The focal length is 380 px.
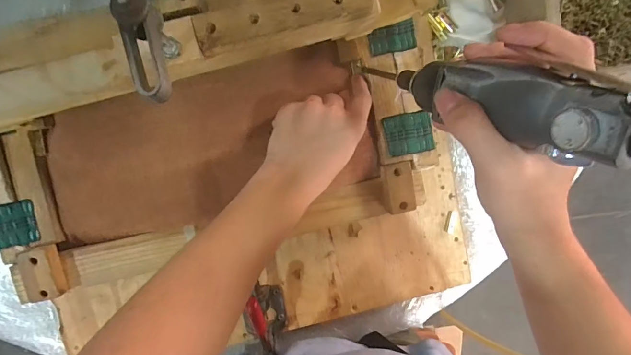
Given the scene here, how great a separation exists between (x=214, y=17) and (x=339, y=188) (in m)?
0.23

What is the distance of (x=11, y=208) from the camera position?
0.41 m

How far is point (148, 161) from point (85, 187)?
80mm

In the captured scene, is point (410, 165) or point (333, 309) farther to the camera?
point (333, 309)

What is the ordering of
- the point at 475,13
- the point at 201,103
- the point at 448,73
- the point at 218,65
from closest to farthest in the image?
the point at 448,73, the point at 218,65, the point at 201,103, the point at 475,13

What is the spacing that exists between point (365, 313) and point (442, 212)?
0.580ft

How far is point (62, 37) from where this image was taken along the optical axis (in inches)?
15.69

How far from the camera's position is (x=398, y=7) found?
0.39 meters

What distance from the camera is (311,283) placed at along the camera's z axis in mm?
500

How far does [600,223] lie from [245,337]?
151.1 centimetres

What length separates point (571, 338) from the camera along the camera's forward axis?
266mm

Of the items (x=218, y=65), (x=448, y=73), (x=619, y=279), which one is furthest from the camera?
(x=619, y=279)

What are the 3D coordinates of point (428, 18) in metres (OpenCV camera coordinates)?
(0.140, -0.196, 0.467)

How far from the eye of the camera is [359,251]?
49.9 cm

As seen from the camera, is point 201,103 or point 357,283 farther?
point 357,283

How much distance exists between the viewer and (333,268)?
500 mm

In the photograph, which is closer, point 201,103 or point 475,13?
point 201,103

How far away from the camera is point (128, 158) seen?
0.41 m

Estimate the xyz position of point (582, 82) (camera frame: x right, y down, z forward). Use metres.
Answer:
(0.144, -0.051, 0.204)

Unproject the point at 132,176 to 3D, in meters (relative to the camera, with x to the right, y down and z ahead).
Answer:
(-0.201, -0.001, 0.413)

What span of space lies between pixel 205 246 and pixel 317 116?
0.16 m

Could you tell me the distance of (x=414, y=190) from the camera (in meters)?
0.46

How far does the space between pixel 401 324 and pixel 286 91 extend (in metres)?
0.36
